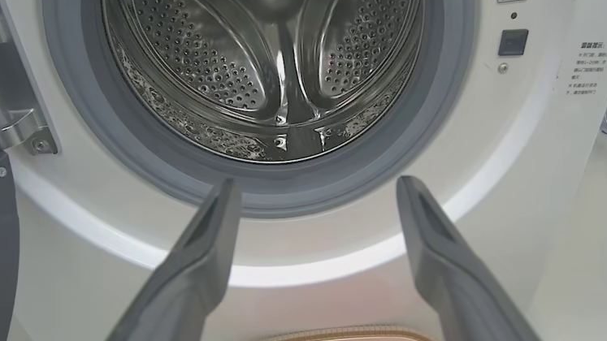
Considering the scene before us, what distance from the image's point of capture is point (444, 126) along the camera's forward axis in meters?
0.367

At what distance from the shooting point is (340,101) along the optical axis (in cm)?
37.1

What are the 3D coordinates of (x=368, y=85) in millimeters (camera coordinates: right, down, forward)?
(60, -78, 360)

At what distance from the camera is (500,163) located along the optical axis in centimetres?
36.8

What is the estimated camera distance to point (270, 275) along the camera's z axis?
17.28 inches

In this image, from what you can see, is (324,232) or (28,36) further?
(324,232)

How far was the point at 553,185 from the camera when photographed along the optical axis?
1.218 feet

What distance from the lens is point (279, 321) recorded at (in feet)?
1.512

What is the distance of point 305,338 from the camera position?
466 mm

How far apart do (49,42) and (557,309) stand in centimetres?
91.6

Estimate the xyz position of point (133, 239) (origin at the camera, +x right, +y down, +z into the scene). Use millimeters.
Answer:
(-171, 70, 407)

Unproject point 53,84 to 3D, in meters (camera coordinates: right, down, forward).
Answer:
(-0.205, -0.070, 0.321)

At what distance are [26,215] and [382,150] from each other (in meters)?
0.339

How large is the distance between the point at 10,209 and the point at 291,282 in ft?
0.869

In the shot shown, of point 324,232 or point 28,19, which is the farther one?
point 324,232

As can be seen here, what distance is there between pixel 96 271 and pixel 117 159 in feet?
0.403

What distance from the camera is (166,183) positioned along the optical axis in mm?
370

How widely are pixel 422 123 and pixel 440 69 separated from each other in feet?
0.171

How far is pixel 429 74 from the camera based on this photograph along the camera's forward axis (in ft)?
1.085

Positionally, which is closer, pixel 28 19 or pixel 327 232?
pixel 28 19

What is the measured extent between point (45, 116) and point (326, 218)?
0.879ft
